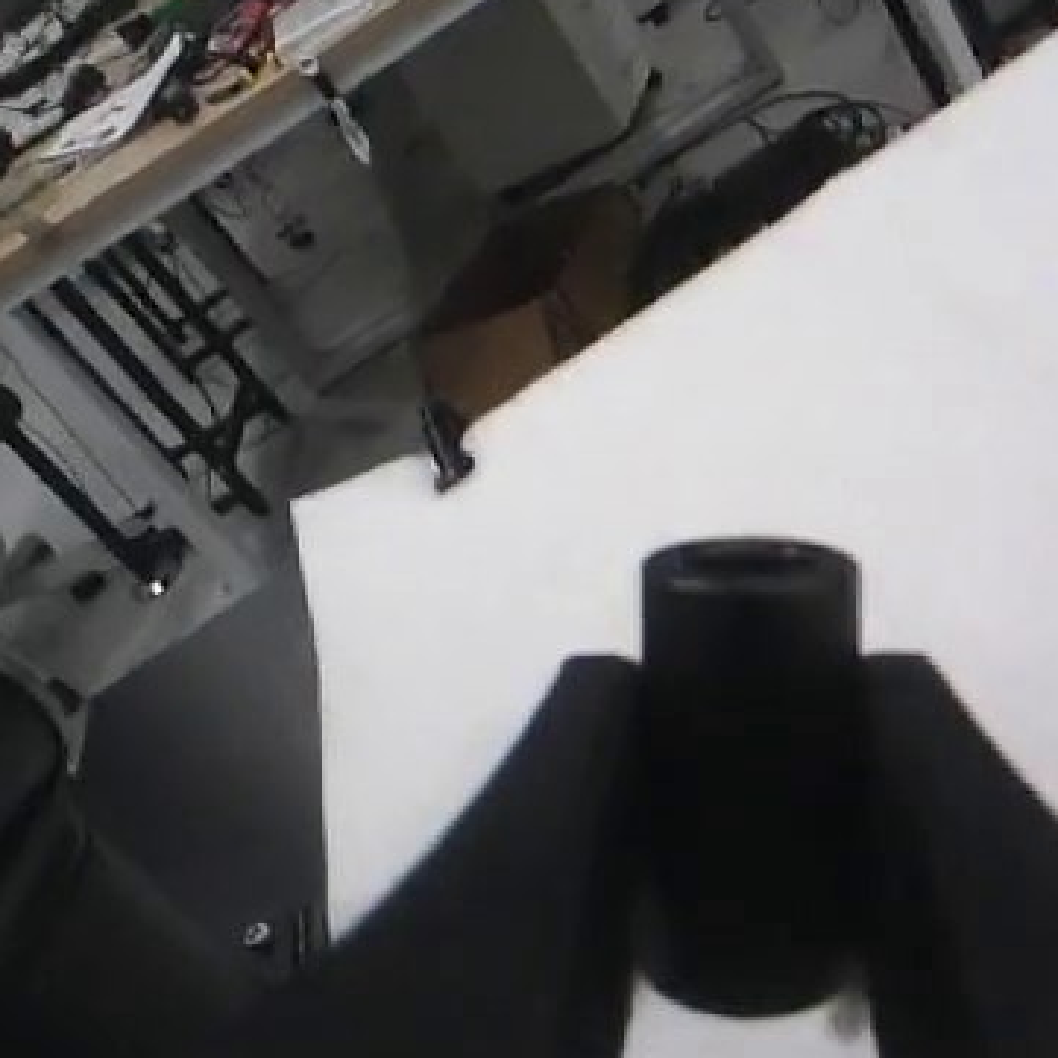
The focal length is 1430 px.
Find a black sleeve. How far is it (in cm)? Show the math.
Location: (751, 605)
Endpoints: (749, 539), (757, 1014)
Size in pixels = sqrt((757 - 749)**2 + (1014 - 539)**2) = 475 px
Physical size ~ 3.5 cm
Distance = focal length * physical size / size in pixels = 1430 * 3.5 / 475 = 10.5 cm
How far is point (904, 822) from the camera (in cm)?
9.5
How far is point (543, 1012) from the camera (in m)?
0.069
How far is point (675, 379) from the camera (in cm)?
65.3
